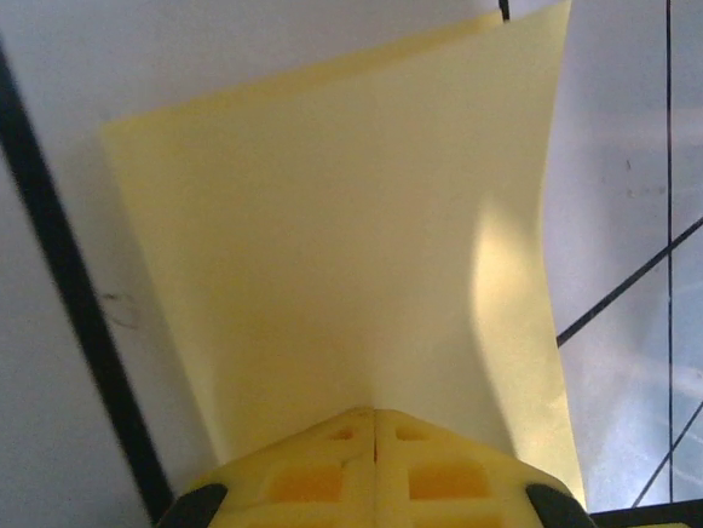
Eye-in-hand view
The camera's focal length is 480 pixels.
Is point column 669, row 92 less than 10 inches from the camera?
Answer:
yes
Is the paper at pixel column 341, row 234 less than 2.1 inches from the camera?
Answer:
no
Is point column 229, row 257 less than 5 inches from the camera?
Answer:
yes
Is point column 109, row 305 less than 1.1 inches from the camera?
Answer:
no
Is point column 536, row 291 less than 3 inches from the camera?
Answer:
no
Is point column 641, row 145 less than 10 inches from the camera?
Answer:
yes
